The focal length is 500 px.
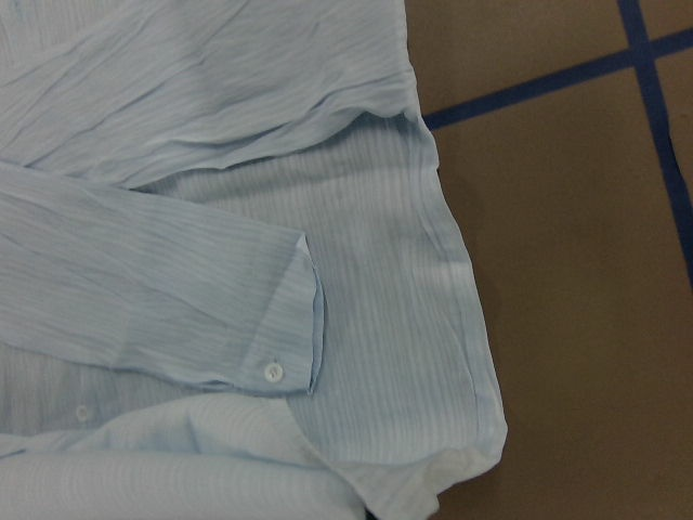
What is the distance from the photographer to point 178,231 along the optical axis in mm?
339

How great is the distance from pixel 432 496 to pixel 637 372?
13.1cm

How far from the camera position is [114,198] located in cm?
35.0

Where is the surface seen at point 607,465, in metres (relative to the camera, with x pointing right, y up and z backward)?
(0.145, -0.115, -0.279)

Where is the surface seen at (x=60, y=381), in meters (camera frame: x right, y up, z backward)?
(-0.213, -0.091, -0.370)

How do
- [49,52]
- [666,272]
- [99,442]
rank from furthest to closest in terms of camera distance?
1. [49,52]
2. [99,442]
3. [666,272]

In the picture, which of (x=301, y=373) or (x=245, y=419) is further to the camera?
(x=301, y=373)

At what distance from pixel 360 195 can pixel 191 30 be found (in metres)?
0.160

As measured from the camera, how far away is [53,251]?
36.5cm

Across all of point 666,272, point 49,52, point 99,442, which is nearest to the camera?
point 666,272

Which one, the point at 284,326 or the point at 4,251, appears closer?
the point at 284,326

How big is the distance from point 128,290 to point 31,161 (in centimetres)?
12.4

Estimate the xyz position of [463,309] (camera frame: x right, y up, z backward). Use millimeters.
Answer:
(67, -29, -291)

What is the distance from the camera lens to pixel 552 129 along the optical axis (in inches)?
10.99

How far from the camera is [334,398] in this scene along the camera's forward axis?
1.031ft

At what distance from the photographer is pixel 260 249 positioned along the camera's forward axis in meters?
0.323

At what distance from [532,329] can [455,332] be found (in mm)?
43

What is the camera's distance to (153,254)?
1.129ft

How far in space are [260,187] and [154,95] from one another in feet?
0.331

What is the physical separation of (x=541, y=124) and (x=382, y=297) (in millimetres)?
134

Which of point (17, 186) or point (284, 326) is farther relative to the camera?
point (17, 186)

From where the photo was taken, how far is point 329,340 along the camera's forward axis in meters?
0.313

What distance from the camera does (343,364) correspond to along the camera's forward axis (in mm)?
312
